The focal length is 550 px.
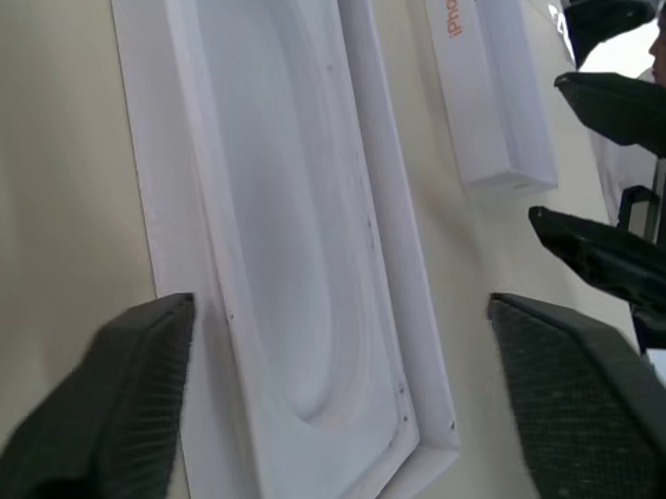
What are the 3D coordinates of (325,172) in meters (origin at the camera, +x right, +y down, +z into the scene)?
(-0.003, -0.025, 0.177)

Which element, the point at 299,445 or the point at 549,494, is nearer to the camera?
the point at 549,494

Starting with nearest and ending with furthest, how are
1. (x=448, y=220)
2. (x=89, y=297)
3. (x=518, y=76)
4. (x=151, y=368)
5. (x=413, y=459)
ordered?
(x=151, y=368), (x=89, y=297), (x=413, y=459), (x=448, y=220), (x=518, y=76)

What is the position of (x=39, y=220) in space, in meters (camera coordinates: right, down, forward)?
(-0.055, -0.006, 0.099)

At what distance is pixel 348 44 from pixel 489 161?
0.138 m

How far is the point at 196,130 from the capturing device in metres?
0.110

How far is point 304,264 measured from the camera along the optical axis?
166 mm

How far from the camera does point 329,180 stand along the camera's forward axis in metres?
0.176

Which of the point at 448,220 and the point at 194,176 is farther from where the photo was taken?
the point at 448,220

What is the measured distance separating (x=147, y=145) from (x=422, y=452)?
5.30 inches

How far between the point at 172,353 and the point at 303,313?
3.02 inches

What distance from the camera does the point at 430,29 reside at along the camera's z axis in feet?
1.008

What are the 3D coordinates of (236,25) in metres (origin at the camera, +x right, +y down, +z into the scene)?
(-0.028, -0.066, 0.159)

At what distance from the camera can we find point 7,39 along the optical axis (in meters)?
0.102

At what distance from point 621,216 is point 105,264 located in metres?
0.233

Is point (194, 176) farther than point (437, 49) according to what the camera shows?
No

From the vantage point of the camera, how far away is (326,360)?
0.531ft

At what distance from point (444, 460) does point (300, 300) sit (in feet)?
0.255

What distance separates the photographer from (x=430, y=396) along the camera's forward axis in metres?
0.191

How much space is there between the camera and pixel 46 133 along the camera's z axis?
0.340ft

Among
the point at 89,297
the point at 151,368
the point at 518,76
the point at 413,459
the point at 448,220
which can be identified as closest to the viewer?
the point at 151,368

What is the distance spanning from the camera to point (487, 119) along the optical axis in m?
0.297

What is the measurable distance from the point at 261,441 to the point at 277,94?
0.109m
